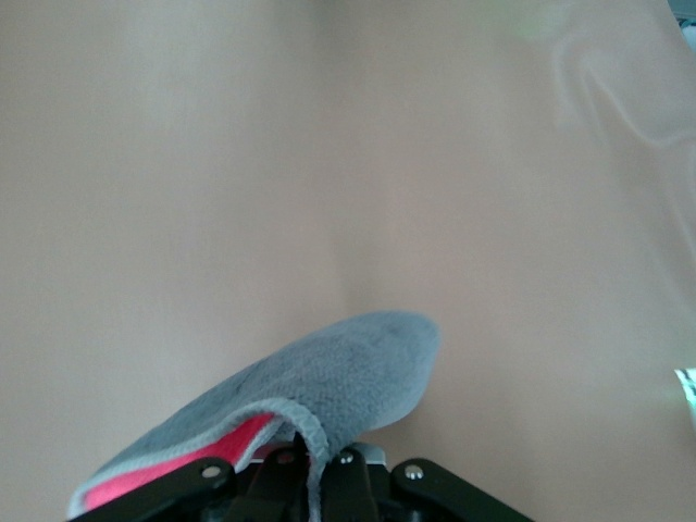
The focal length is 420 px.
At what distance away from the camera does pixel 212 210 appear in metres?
0.43

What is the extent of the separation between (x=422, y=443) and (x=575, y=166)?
0.41 meters

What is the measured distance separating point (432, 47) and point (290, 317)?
41.9 centimetres

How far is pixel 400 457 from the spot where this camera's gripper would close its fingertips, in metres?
0.25

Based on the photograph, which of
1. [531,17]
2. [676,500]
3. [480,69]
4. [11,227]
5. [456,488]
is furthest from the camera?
[531,17]

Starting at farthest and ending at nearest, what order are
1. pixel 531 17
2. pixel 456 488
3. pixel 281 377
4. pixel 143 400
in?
pixel 531 17, pixel 143 400, pixel 281 377, pixel 456 488

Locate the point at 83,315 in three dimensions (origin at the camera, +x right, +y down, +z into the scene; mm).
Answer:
(-237, 44, 369)

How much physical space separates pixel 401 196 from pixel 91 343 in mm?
339

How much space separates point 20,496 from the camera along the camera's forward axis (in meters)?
0.32

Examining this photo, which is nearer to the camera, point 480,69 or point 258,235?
point 258,235

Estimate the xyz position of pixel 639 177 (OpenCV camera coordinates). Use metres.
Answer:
(0.395, -0.121, 0.572)

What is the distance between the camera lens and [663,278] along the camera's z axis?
0.53 meters

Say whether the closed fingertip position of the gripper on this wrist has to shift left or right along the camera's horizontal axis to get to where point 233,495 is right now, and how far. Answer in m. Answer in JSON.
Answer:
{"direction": "left", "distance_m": 0.020}

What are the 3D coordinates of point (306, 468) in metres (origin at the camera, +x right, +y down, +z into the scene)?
(-0.013, 0.056, 0.117)

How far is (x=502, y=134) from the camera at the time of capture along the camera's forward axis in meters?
0.54

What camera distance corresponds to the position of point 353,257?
0.44 meters

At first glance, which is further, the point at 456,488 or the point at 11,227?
the point at 11,227

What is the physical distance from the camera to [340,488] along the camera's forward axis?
100mm

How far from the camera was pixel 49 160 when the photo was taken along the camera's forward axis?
0.41 m

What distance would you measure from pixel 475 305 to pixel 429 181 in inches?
6.06

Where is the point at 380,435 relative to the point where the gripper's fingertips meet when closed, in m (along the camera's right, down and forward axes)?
(0.037, 0.093, 0.220)

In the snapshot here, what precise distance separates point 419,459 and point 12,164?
47.3cm

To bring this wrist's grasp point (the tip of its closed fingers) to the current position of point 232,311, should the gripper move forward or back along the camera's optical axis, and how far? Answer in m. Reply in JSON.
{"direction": "forward", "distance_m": 0.233}

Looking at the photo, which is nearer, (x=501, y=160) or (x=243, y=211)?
(x=243, y=211)

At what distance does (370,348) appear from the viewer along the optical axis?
18.3 centimetres

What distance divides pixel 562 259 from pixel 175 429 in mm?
466

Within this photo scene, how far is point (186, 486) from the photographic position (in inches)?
4.07
